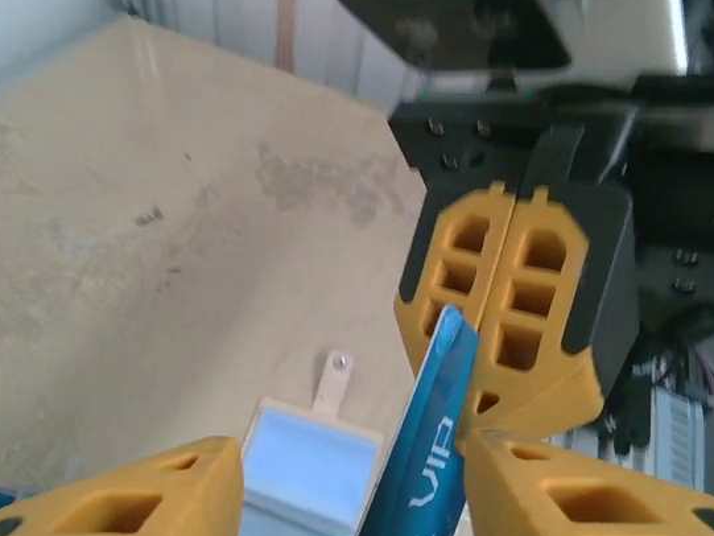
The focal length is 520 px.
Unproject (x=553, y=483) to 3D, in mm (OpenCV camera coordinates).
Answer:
(27, 29, 70)

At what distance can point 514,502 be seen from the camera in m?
0.066

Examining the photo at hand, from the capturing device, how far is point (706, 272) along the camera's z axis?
148 millimetres

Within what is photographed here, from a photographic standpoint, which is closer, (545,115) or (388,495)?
(388,495)

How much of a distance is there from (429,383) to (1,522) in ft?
0.251

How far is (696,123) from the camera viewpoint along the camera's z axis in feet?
0.404

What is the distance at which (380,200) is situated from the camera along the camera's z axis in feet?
1.941

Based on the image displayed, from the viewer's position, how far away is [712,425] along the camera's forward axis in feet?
1.560

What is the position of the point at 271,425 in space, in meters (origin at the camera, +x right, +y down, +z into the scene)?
(-0.069, 0.126, 0.410)

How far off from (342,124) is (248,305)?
0.301m

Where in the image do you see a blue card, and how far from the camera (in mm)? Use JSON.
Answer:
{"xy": [422, 466], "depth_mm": 107}

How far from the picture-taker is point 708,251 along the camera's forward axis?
0.470 feet

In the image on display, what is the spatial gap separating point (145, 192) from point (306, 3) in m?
0.368

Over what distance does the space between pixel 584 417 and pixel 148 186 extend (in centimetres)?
52.3

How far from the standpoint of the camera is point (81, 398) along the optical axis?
1.319ft

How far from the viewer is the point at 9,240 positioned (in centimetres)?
48.0

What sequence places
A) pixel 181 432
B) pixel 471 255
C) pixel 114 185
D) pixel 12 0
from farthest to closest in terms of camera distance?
pixel 12 0
pixel 114 185
pixel 181 432
pixel 471 255

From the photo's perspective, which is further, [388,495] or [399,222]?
[399,222]
